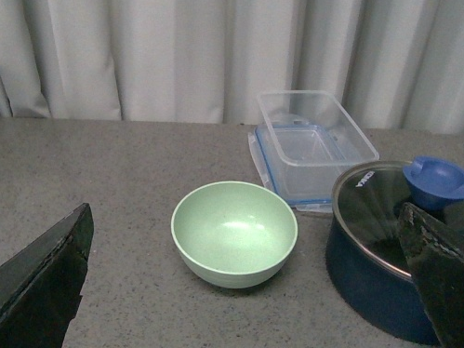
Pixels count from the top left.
**The pot at [367, 264] — how much sideways and how much up or down to line up? Reply in plain English.**
Lining the jaws up with the pot at [367, 264] requires a translation of 13.6 cm right and 20.3 cm down.

**Quick one: depth of the pot at [367, 264]? Reply in plain English.**
The z-distance from the camera to the pot at [367, 264] is 33.2 cm.

**Would the hand remain short of the green bowl at [235, 229] following a 43 cm forward move along its axis?**
No

**Up or down from the gripper's aim in the wrist cam: how far to the green bowl at [235, 229]? Reply in plain English.**
In the wrist view, the vertical jog that puts the tool tip in line with the green bowl at [235, 229] is 26.3 cm down.

